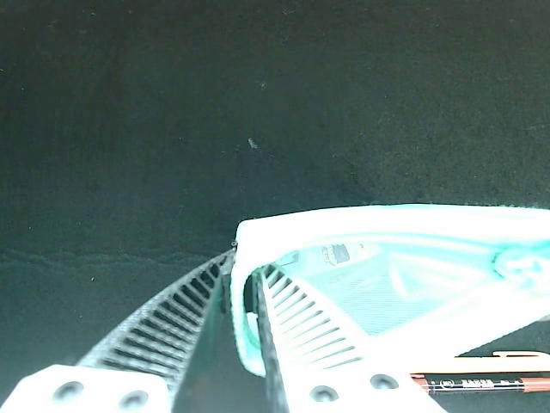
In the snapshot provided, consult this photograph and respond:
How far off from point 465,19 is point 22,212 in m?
0.394

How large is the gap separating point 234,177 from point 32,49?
204mm

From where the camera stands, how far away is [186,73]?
320 mm

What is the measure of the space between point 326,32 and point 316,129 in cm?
8.6

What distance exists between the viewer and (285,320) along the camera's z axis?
0.347 ft

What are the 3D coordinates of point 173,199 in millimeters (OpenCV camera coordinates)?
(-80, -3, 305)

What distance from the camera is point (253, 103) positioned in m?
0.317

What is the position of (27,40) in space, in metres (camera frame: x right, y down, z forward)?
(-0.208, -0.136, 0.326)

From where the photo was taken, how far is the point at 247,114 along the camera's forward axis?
31.5 centimetres

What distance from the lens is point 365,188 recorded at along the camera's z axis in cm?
29.9

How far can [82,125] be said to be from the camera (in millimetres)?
314

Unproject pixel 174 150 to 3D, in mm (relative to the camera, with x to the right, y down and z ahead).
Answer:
(-80, -42, 311)

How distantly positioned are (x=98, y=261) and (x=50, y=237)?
4.3cm

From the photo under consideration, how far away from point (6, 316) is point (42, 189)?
0.324ft

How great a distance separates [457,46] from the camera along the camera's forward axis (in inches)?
12.83

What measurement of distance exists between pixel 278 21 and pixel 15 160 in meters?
0.243

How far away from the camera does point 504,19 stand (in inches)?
12.98

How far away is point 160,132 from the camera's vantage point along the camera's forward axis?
12.29 inches
